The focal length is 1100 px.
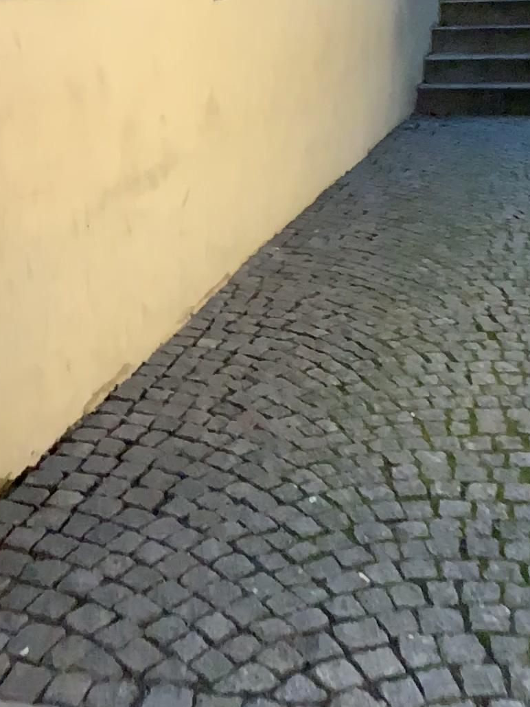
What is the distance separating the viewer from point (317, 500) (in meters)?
1.96

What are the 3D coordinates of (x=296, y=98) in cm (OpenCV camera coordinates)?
(12, -94, 402)

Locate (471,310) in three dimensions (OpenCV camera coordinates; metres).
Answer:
(0.56, -0.12, 2.96)

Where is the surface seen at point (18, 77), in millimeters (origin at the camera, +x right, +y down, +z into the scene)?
(-438, -490, 1954)

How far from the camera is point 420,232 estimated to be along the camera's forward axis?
374 cm

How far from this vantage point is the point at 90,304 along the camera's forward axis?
90.1 inches

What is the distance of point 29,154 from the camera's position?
2.00 m

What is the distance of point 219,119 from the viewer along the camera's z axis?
3131mm

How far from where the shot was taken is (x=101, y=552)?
70.7 inches

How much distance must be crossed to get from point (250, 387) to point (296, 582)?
790 millimetres

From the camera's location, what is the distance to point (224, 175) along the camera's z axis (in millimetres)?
3208

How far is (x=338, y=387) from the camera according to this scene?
8.02ft

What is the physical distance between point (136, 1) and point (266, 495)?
120 centimetres

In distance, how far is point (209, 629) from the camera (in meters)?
1.59
